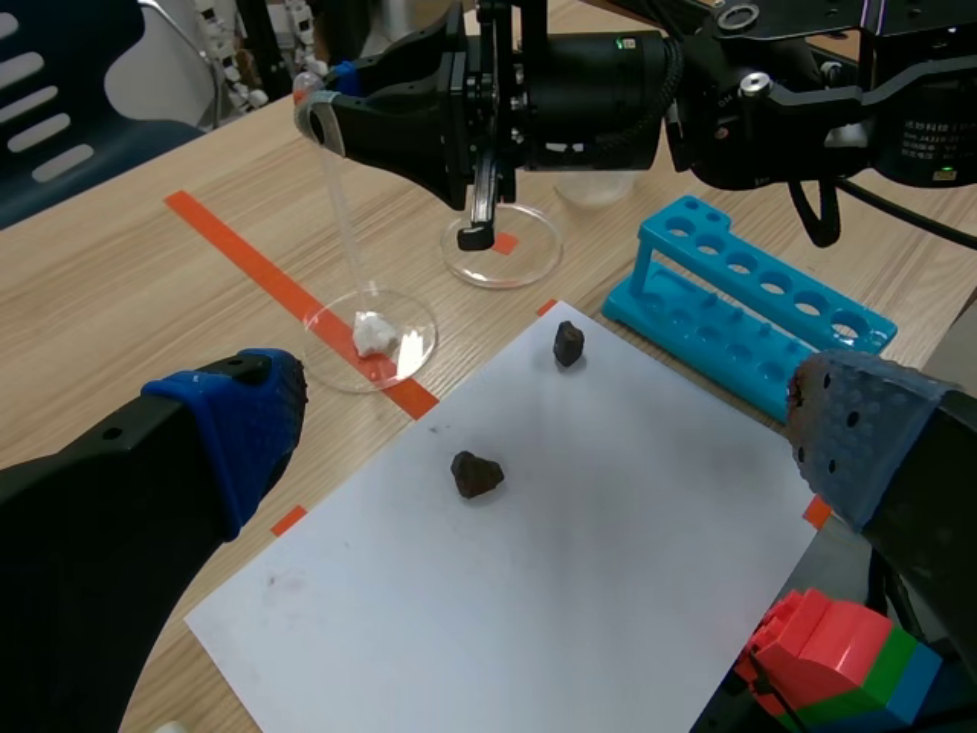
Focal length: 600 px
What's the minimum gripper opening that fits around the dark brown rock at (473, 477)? 2.5 cm
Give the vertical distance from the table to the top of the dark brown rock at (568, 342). 2.2 cm
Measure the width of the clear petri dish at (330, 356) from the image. 8.9 cm
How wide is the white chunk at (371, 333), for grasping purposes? 2.9 cm
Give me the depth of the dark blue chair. 100.7 cm
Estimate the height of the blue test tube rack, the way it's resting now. 7.6 cm
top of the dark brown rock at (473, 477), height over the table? 2.2 cm
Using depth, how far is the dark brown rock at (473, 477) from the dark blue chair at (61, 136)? 109.7 cm
